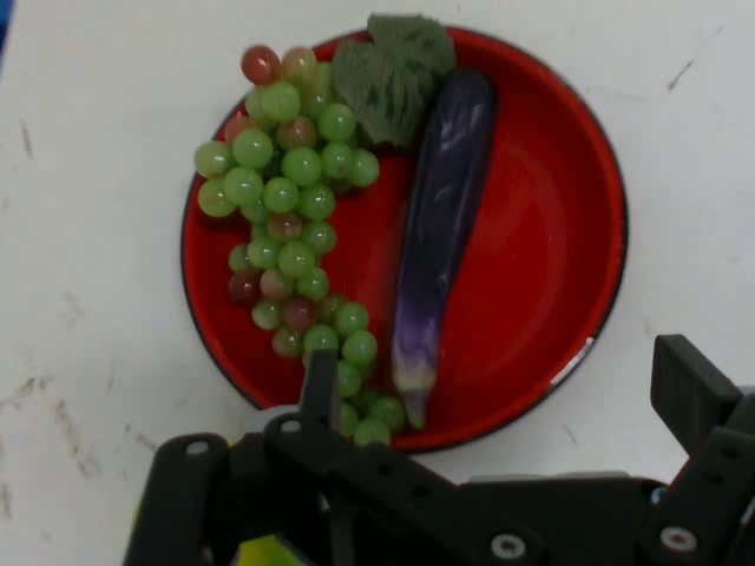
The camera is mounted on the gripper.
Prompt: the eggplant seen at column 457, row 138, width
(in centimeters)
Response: 3.4 centimeters.

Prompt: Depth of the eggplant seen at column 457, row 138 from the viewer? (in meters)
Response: 0.385 meters.

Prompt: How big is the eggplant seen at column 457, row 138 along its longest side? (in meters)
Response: 0.187 meters.

